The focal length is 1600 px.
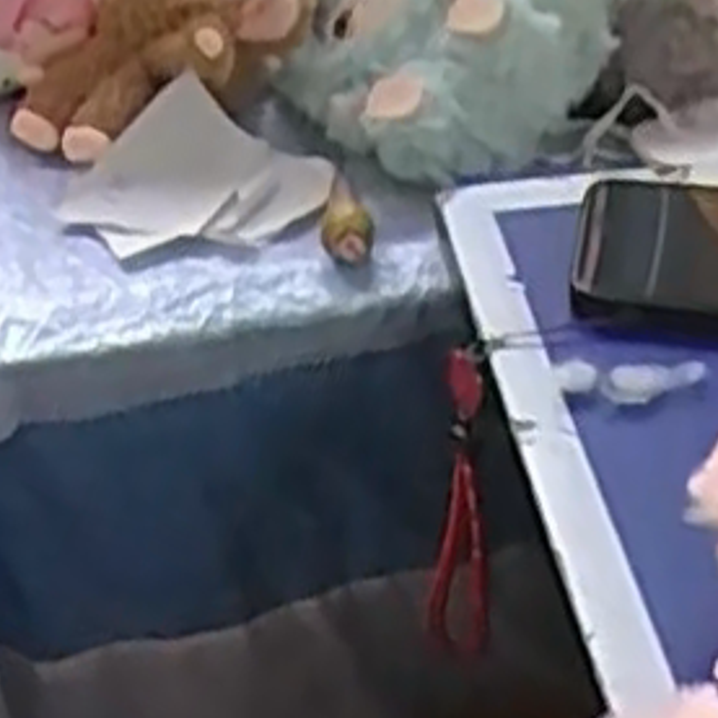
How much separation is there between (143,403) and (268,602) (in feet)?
0.396

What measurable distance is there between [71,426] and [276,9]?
0.202m

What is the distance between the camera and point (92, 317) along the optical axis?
60.7cm

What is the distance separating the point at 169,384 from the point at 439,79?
168mm

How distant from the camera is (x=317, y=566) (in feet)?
2.218

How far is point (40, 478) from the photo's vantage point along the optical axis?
0.638 meters

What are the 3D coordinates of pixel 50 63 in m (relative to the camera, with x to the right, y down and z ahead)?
(-0.136, -0.130, 0.705)

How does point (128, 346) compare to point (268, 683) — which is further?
point (268, 683)

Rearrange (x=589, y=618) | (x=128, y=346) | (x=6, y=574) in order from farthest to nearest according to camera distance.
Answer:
(x=6, y=574) > (x=128, y=346) > (x=589, y=618)

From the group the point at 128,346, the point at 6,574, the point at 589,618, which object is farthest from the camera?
the point at 6,574

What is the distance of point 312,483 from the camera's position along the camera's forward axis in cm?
65.4

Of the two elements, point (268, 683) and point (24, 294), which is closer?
point (24, 294)

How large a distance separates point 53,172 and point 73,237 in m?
0.045

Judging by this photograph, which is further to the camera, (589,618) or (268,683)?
(268,683)

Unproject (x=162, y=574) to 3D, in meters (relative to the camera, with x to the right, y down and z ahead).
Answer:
(-0.083, 0.090, 0.670)

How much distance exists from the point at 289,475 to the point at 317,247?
95mm

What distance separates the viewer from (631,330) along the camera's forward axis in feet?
1.758

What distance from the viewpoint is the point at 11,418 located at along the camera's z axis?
60.9 cm

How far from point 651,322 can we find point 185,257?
190mm

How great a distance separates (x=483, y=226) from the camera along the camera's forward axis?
592mm

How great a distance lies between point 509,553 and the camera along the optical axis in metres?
0.699

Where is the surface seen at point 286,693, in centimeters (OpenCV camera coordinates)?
(-3.2, 14.8, 71.0)

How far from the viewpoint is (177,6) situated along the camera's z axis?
2.257ft
